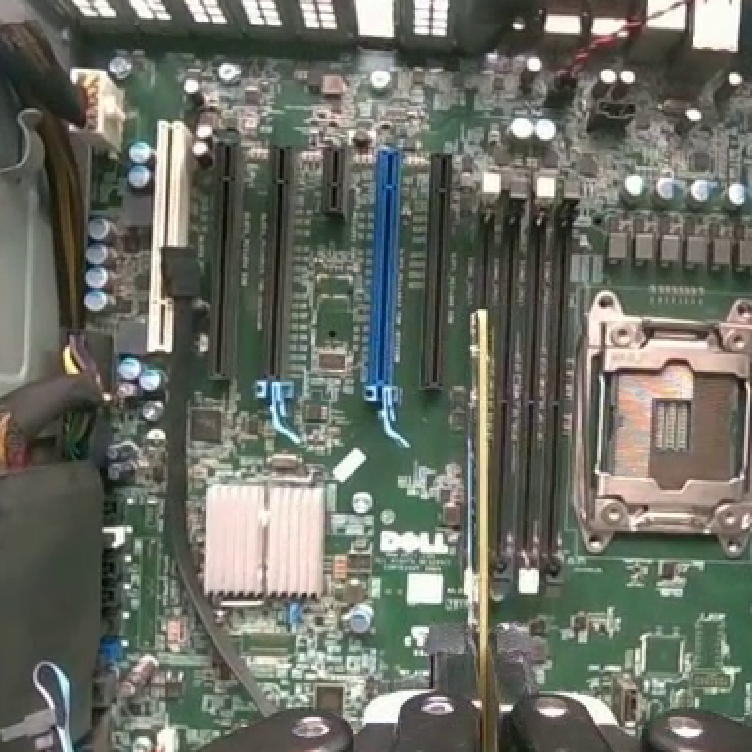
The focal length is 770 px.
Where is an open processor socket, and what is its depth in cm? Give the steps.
Position in the image: (672, 418)
Endpoints: (668, 533), (673, 320)
Apparent size = sqrt((673 - 668)**2 + (533 - 320)**2) = 213 px
Physical size ~ 8.5 cm
Depth = focal length * physical size / apparent size = 770 * 8.5 / 213 = 30.7 cm
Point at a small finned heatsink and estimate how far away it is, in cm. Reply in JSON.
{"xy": [263, 537], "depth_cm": 29.7}
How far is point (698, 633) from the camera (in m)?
0.312
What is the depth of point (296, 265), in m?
0.303
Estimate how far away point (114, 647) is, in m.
0.298
